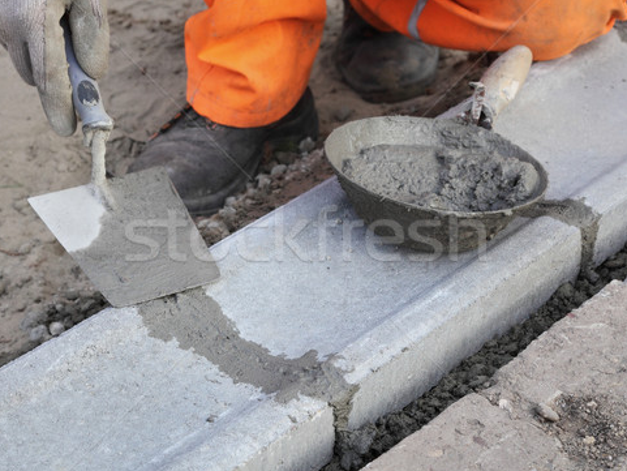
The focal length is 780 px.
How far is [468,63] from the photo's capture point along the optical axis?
3.52 meters

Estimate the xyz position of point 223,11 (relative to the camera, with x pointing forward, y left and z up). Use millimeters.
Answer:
(2512, 291, 726)

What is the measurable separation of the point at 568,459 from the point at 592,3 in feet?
5.49

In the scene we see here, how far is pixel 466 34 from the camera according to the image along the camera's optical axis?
2775 mm

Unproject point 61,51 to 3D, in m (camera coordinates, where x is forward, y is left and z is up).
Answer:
(2.04, 0.66, 0.48)

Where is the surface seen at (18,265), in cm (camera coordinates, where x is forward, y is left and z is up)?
(259, 98, -10)

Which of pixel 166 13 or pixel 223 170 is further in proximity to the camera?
pixel 166 13

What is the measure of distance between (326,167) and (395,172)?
76cm

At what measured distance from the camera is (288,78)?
9.02 feet

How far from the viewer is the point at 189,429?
174 centimetres

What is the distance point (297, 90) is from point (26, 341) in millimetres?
1276

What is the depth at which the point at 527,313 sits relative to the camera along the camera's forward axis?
7.08ft

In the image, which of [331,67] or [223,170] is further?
[331,67]

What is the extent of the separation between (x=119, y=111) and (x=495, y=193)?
5.78 feet

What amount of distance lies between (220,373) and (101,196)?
0.66 m

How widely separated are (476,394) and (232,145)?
1.39 metres

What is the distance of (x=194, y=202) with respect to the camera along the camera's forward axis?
2.74 meters

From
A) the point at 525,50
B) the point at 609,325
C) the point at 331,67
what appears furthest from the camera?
the point at 331,67

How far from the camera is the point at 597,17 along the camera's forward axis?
2745 millimetres

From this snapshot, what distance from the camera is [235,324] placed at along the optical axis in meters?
1.98

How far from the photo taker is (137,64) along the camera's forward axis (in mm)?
3468

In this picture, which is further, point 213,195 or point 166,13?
point 166,13

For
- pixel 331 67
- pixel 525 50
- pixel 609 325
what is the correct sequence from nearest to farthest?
pixel 609 325, pixel 525 50, pixel 331 67
